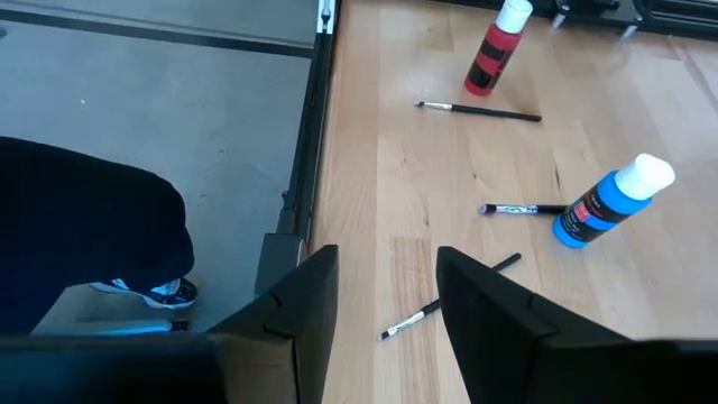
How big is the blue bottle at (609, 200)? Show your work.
Actual span ≈ 10.0 cm
Endpoints: (555, 235), (668, 164)
Span in the image = √((668 − 555)² + (235 − 164)²) = 133 px
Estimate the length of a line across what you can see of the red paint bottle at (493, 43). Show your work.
Actual span ≈ 3.3 cm
Endpoints: (483, 38), (512, 53)
Span in the image = √((512 − 483)² + (53 − 38)²) = 33 px
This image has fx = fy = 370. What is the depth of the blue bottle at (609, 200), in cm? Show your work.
Depth = focal length × actual span / span in the image = 370 × 10.0 / 133 = 27.8 cm
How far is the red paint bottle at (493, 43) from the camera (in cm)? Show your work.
Depth = focal length × actual span / span in the image = 370 × 3.3 / 33 = 37.0 cm
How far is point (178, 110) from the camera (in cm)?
142.6
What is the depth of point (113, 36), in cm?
159.7
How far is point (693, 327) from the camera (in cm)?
29.8
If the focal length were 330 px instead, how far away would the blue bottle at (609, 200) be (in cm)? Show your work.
Depth = focal length × actual span / span in the image = 330 × 10.0 / 133 = 24.8 cm
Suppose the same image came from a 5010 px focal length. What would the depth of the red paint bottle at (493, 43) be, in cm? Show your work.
Depth = focal length × actual span / span in the image = 5010 × 3.3 / 33 = 501.0 cm
